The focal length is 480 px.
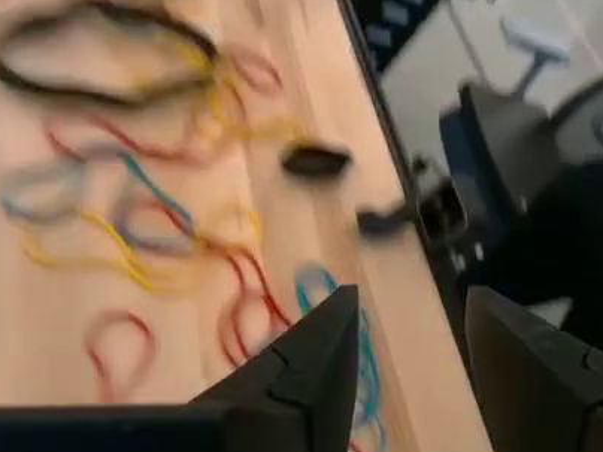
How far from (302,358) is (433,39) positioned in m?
2.502

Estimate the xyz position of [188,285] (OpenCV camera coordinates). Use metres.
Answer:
(-0.063, 0.034, 0.288)

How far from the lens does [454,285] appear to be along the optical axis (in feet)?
1.243

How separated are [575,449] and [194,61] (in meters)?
0.374

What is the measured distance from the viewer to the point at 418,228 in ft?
1.269

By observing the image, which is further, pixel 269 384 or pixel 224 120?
pixel 224 120

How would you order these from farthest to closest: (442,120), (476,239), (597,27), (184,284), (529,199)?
(597,27)
(442,120)
(529,199)
(476,239)
(184,284)

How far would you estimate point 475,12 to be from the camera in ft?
8.906

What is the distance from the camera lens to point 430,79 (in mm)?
2105

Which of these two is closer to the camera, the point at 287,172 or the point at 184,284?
the point at 184,284

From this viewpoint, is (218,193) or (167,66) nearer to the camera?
(218,193)

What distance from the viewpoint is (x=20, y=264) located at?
258 millimetres

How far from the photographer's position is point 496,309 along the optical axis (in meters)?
0.087

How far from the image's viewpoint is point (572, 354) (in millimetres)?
67

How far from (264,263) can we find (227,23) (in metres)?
0.224

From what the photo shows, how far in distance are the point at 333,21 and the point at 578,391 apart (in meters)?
0.498

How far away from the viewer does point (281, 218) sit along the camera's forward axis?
1.118ft

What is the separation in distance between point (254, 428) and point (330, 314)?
0.163 ft

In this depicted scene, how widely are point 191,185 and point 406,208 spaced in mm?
162

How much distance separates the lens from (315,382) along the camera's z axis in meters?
0.064

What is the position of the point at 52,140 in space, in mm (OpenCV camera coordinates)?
(-141, -49, 298)

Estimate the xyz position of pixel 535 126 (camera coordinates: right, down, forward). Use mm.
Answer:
(731, -315, 1427)

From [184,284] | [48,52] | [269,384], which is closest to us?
[269,384]
